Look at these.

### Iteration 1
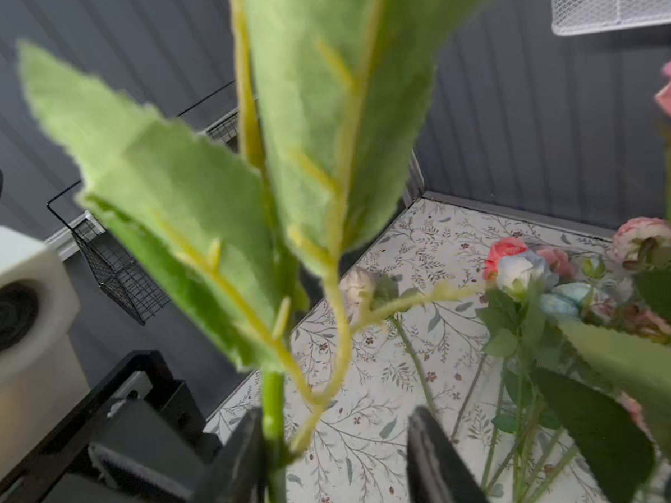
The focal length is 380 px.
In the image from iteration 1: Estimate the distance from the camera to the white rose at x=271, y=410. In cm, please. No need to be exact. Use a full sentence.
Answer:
The range from the camera to the white rose at x=271, y=410 is 8 centimetres.

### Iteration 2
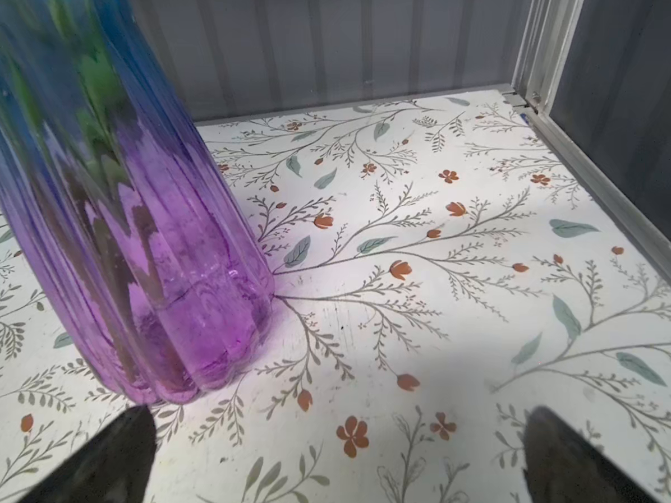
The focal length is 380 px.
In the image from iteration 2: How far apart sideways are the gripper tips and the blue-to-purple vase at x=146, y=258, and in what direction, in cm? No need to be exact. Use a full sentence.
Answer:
The left-right offset of the blue-to-purple vase at x=146, y=258 with respect to the end effector is 8 centimetres left.
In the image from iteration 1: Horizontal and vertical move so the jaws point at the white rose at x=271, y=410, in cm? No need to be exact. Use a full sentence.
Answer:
The alignment correction needed for the white rose at x=271, y=410 in the gripper frame is 1 centimetre left and 2 centimetres up.
